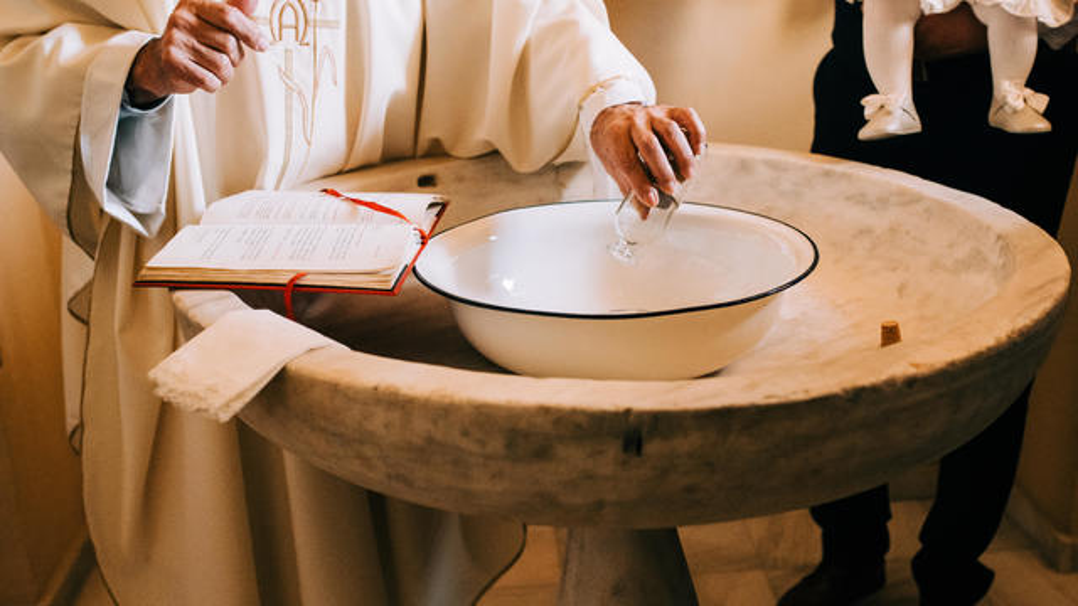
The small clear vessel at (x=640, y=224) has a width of 0.06 meters.
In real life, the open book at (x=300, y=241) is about 0.28 meters long.
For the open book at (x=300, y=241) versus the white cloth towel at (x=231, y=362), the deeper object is the open book.
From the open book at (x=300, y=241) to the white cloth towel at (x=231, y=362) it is 0.27 meters.
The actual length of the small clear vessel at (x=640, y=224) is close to 0.10 meters.
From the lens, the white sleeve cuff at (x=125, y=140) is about 1.32 meters away.
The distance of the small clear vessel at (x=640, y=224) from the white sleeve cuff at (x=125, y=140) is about 0.58 meters.
